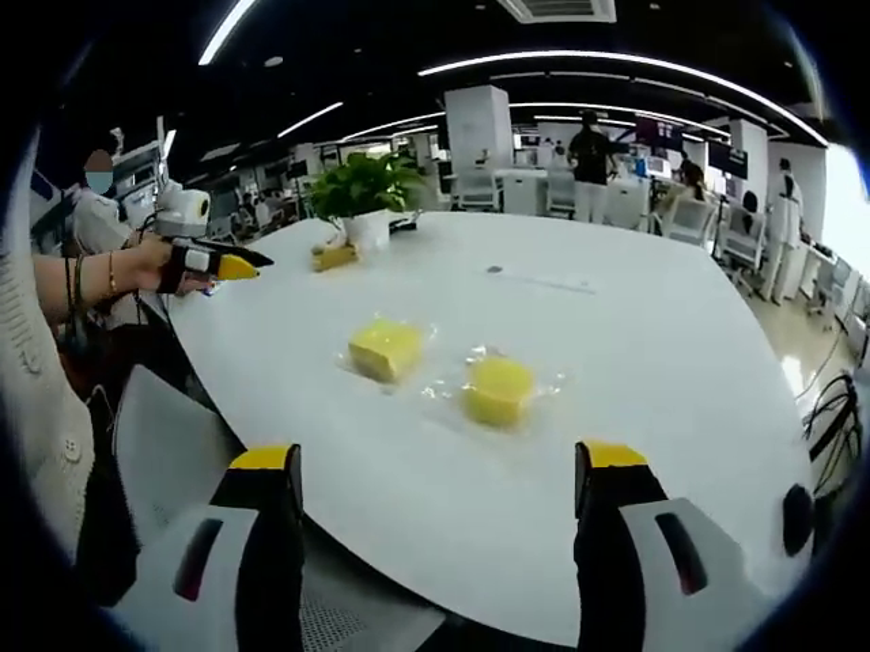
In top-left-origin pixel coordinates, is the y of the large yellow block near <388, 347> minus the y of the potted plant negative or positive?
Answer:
Positive.
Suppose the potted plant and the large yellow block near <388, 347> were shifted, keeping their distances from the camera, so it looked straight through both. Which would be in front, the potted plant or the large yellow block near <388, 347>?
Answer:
The large yellow block.
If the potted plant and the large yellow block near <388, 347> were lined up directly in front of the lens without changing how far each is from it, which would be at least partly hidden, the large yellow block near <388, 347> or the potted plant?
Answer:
The potted plant.
